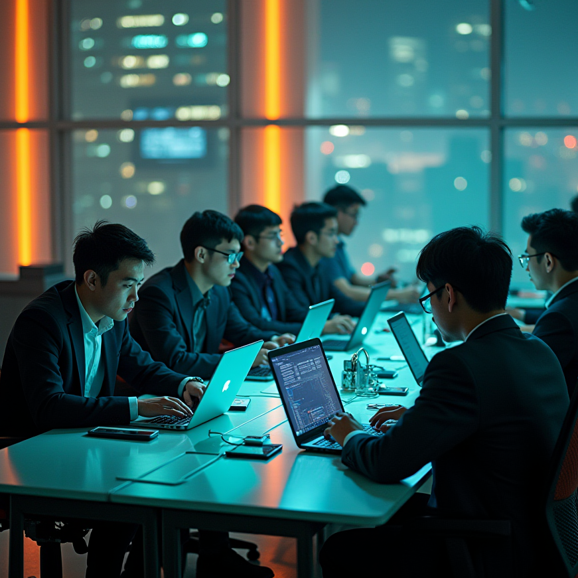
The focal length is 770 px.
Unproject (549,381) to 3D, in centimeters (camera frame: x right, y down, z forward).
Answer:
(67, 24, 196)

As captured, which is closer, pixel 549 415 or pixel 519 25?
pixel 549 415

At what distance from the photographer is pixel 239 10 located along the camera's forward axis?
6.62 meters

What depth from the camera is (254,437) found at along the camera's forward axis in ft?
7.73

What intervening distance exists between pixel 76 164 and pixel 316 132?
229 centimetres

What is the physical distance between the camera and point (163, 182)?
23.3 feet

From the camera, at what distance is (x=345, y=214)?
19.3 feet

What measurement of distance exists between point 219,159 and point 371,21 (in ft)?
5.81

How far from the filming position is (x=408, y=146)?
6.67 metres

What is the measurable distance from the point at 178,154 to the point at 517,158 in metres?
2.98

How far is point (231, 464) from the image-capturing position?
2.15m

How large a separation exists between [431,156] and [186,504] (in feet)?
17.3

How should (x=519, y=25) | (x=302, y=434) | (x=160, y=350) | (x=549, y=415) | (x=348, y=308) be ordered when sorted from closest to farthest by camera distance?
(x=549, y=415) → (x=302, y=434) → (x=160, y=350) → (x=348, y=308) → (x=519, y=25)

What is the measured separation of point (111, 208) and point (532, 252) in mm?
4856

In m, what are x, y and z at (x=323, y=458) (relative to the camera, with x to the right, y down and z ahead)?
(0.10, 0.48, 2.20)

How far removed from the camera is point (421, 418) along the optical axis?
184 centimetres

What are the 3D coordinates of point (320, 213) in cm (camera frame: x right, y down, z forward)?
(20, -49, 500)

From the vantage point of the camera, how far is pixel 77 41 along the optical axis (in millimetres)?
7094

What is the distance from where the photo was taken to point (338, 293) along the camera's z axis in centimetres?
542

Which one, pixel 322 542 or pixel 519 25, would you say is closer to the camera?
pixel 322 542

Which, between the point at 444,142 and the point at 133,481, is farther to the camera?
the point at 444,142

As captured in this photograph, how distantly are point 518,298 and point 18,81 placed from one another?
4912 mm

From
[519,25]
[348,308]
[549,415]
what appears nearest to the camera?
[549,415]
